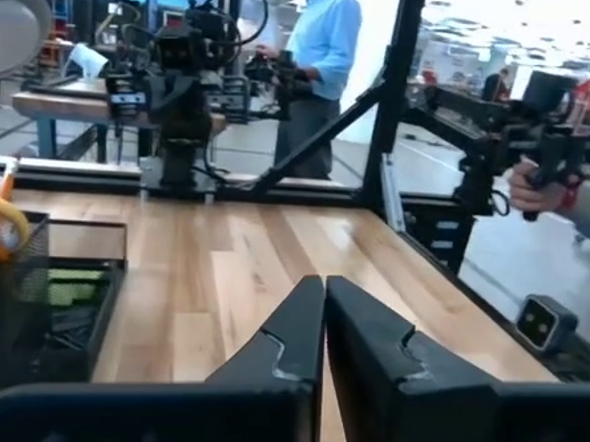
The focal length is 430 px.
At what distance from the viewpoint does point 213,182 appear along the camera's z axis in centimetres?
77.4

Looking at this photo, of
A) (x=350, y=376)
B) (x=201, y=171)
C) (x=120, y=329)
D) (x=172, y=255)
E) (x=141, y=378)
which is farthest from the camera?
(x=201, y=171)

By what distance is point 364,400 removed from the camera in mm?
75

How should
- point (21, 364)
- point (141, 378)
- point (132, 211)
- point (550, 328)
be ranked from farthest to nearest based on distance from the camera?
point (132, 211), point (550, 328), point (141, 378), point (21, 364)

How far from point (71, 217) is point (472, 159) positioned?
75.8cm

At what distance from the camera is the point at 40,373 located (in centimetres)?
31.1

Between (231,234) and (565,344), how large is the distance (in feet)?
1.430

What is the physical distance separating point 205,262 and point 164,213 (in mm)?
180

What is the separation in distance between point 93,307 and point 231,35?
38.7cm

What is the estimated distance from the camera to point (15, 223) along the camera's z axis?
25.3cm

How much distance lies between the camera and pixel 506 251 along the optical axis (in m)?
3.288

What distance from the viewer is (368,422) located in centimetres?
7.3

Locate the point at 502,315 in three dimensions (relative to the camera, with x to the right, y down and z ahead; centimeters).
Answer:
(25.2, 11.5, 52.1)

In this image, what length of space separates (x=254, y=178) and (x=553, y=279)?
9.305ft

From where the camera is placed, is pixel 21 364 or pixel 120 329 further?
pixel 120 329

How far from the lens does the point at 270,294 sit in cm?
49.5

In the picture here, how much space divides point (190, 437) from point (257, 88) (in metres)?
0.603

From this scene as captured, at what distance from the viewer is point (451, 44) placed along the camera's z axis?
4.676 meters

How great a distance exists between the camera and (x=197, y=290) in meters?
0.482

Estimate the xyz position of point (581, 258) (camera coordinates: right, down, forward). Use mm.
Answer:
(2235, 291, 3348)

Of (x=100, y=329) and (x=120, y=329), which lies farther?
(x=120, y=329)

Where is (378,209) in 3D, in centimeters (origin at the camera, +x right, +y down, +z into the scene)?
(16.1, -2.3, 84.0)
